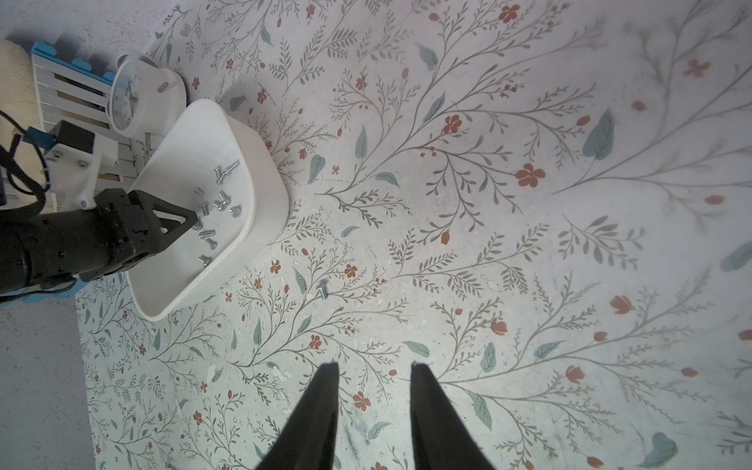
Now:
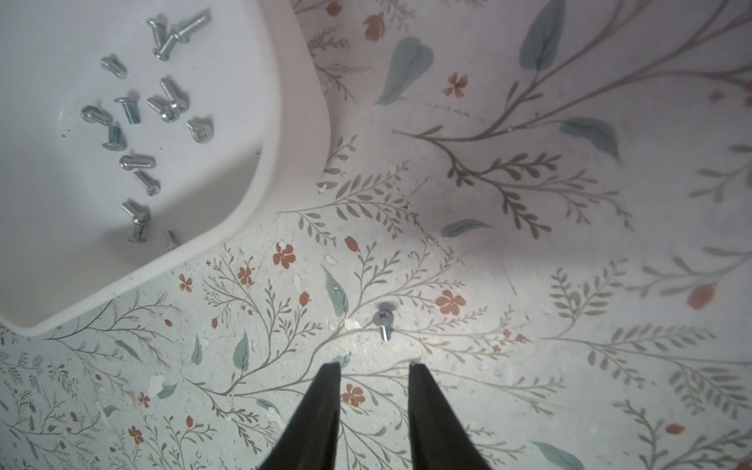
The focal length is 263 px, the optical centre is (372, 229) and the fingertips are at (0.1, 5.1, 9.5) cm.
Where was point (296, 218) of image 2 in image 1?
[279, 245]
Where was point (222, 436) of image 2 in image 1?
[248, 398]
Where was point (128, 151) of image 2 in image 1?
[203, 229]
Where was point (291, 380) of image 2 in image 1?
[284, 343]
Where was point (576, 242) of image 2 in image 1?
[393, 225]
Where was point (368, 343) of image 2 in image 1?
[318, 306]
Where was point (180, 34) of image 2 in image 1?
[227, 172]
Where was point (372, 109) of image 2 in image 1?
[306, 186]
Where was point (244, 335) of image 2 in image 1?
[258, 320]
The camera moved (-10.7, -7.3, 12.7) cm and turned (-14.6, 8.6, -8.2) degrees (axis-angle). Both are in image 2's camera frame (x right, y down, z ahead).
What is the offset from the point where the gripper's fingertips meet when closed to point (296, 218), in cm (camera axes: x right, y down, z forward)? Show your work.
Same point in image 1: (279, 245)
Lens distortion: small
With the camera's turn undone = (279, 245) rotated by (14.6, -8.6, 8.2) degrees = (232, 158)
Shift in x = 232 - 296 = -64 px
Pixels from centre = 232 - 372 = -140 px
Depth = (focal length * move right - pixels from centre * move ahead) / shift = (263 * (-10.7) - (-140) * 12.7) / (-64) = (-2814.1 - (-1778)) / (-64) = -1036.1 / (-64) = 16.2 cm
Right of the camera = (x - centre x) * depth / focal length = (296 - 372) * 16.2 / 263 = -4.7 cm
Down from the camera = (y - centre y) * depth / focal length = (218 - 229) * 16.2 / 263 = -0.7 cm
Offset = (right, down, depth) - fingertips = (-4.7, -0.7, 16.2) - (0.1, 5.1, 9.5) = (-4.8, -5.8, 6.7) cm
Is that point where the fingertips would close? no
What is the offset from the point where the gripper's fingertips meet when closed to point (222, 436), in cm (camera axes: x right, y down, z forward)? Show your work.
Same point in image 1: (248, 398)
Lens distortion: small
With the camera's turn undone = (248, 398) rotated by (14.6, -8.6, 8.2) degrees = (195, 305)
Shift in y = 305 - 436 = -131 px
Pixels from centre = 305 - 229 = 76 px
Depth = (focal length * move down - pixels from centre * move ahead) / shift = (263 * (-7.3) - 76 * 12.7) / (-131) = (-1919.9 - 965.2) / (-131) = -2885.1 / (-131) = 22.0 cm
Right of the camera ~ -12.6 cm
Down from the camera ~ 16.2 cm
Offset = (right, down, depth) - fingertips = (-12.6, 16.2, 22.0) - (0.1, 5.1, 9.5) = (-12.7, 11.1, 12.5) cm
Is that point where the fingertips would close? no
